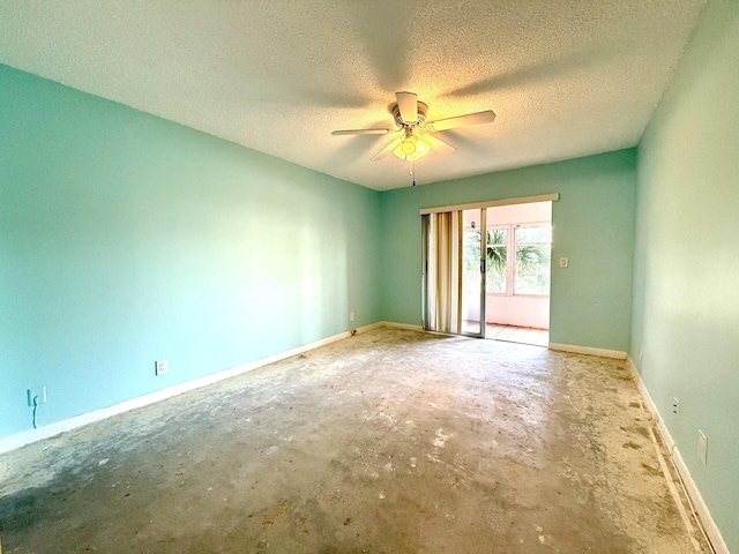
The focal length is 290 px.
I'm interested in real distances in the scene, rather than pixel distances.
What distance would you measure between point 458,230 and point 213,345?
3.67 m

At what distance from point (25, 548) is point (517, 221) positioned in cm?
629

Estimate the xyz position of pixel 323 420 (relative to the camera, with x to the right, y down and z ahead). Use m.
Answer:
(-0.34, 1.08, 2.19)

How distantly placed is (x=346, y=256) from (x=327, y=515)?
356 cm

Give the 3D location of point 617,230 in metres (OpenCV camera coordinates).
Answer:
(2.90, -0.55, 3.41)

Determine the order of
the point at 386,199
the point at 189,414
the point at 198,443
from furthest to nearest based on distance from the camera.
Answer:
the point at 386,199, the point at 189,414, the point at 198,443

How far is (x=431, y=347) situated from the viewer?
4000mm

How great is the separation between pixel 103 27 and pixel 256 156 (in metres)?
1.75

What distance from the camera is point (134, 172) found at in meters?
2.39

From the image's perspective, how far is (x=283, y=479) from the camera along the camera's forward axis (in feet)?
5.23

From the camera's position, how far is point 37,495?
1.49 meters

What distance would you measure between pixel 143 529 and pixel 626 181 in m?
4.95

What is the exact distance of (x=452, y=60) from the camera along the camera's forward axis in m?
1.81

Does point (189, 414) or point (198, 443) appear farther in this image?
point (189, 414)

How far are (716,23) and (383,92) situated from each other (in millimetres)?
1700

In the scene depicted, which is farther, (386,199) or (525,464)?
(386,199)

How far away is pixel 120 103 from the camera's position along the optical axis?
2305 mm

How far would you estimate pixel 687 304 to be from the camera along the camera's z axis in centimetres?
161

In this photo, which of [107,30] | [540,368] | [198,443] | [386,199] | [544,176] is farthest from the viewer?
[386,199]

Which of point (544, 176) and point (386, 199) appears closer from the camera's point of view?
point (544, 176)

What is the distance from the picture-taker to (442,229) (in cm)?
467

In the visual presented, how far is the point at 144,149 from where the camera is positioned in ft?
8.04

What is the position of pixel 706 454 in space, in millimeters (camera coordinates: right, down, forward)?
(1526, 804, 1322)
